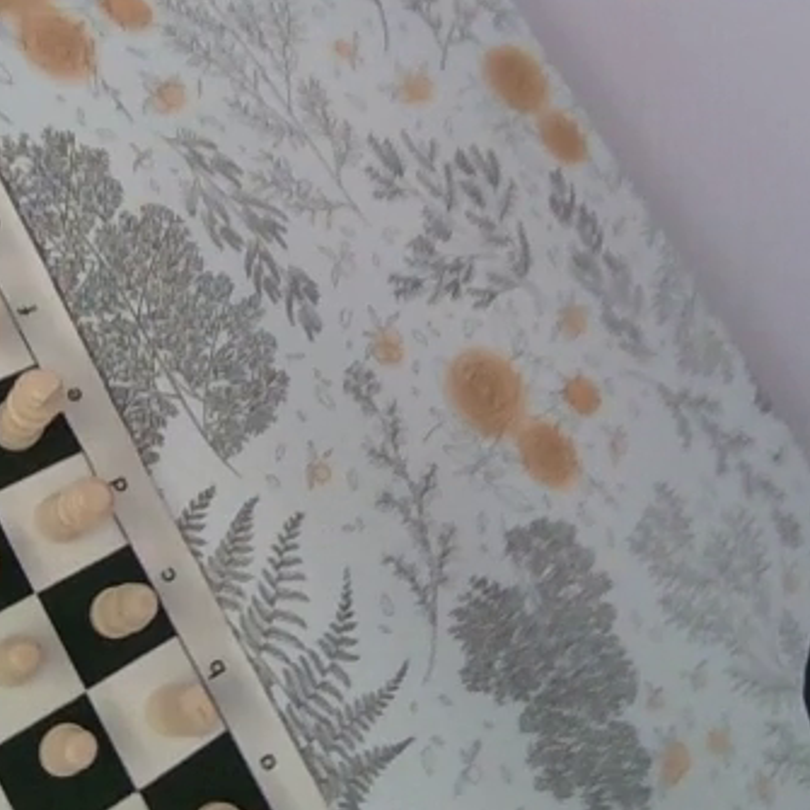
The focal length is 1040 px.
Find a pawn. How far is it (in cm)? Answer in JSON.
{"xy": [71, 511], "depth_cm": 36.3}
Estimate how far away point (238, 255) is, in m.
0.44
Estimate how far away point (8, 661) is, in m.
0.34
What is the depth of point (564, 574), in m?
0.46
